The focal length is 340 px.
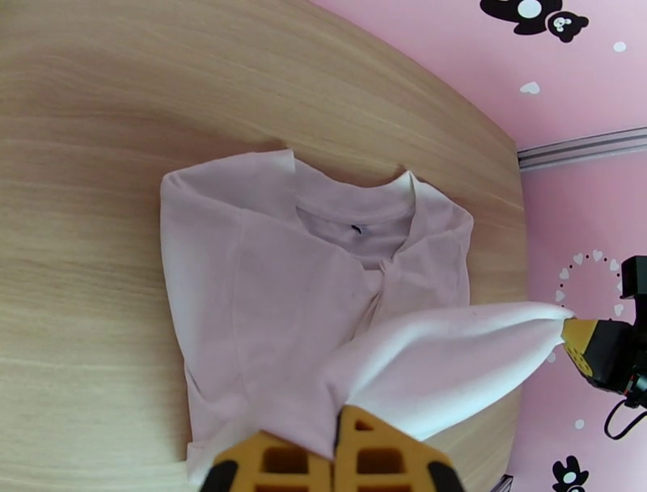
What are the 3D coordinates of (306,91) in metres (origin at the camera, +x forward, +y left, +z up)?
(0.265, 0.018, 0.137)

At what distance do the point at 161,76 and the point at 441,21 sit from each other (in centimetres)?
30.4

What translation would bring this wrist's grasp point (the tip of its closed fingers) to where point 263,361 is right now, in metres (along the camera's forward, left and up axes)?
(0.134, 0.047, -0.026)

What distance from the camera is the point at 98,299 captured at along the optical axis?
0.16m

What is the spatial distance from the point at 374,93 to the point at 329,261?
184 mm

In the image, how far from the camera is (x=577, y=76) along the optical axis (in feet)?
1.09

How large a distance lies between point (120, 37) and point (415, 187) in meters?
0.30

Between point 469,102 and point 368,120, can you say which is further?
point 469,102

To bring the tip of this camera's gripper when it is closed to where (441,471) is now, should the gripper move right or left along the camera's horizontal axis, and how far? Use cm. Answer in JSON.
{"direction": "right", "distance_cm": 2.1}

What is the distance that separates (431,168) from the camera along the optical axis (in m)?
0.37

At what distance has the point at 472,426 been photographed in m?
0.41

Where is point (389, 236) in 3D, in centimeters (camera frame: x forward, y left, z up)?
(31.3, -5.7, 1.5)

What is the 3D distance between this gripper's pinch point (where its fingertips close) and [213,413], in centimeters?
14.4

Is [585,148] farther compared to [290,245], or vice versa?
[585,148]

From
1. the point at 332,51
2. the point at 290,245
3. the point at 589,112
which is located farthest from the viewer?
the point at 589,112

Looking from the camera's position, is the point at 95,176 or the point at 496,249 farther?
the point at 496,249

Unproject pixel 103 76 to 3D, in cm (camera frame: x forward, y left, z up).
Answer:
(16.0, 14.9, 11.6)

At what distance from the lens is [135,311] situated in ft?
0.57

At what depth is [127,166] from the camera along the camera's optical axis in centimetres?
17.5

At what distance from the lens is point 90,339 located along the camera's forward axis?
0.15 metres

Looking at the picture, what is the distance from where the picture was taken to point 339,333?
26.4 centimetres

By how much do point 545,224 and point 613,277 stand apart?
19.6 centimetres

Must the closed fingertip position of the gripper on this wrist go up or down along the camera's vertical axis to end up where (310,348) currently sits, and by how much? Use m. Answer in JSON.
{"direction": "down", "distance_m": 0.023}

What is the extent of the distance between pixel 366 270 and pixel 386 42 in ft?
0.90

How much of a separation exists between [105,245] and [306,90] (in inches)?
7.85

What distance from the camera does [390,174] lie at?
1.053 ft

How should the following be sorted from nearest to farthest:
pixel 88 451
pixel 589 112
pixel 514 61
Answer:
pixel 88 451 < pixel 514 61 < pixel 589 112
